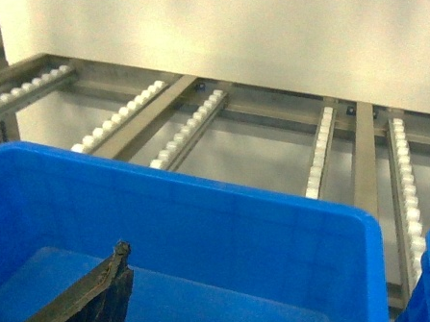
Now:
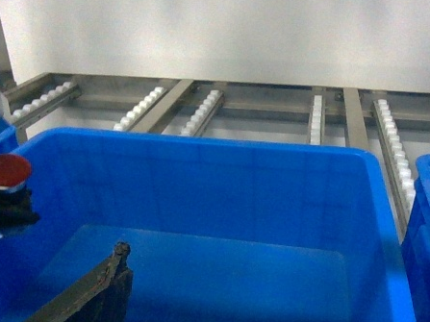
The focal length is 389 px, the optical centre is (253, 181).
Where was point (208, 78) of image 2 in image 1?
[212, 76]
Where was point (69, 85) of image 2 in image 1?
[66, 69]
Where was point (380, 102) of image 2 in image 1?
[395, 122]
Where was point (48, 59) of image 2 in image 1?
[46, 37]
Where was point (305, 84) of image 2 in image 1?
[316, 92]
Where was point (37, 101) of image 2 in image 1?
[27, 85]
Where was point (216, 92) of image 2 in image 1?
[220, 93]
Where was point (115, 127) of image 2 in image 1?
[101, 127]
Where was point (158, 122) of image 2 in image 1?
[152, 121]
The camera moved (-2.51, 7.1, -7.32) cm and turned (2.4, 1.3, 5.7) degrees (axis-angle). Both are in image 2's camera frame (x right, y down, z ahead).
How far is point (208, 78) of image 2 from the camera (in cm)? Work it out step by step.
Match in image 1: (212, 76)
Lens distortion: small
Corrected for the turn = (212, 76) rotated by (-2.4, -1.3, -5.7) degrees = (194, 98)
Disparity in y = 98 - 78 = 20 px
Pixels from centre = 98 - 181 = -83 px
Depth = (focal length · move down - pixels from centre · move ahead) / disparity = (389 · 7.1 - (-83) · (-7.32)) / 20 = (2761.9 - 607.56) / 20 = 2154.34 / 20 = 107.7 cm
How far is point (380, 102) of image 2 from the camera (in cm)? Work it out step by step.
Match in image 1: (395, 122)
Lens distortion: small
Corrected for the turn = (395, 122) rotated by (-2.4, -1.3, -5.7) degrees = (379, 126)
Disparity in y = 126 - 102 = 24 px
Pixels from centre = 126 - 181 = -55 px
Depth = (focal length · move down - pixels from centre · move ahead) / disparity = (389 · 7.1 - (-55) · (-7.32)) / 24 = (2761.9 - 402.6) / 24 = 2359.3 / 24 = 98.3 cm
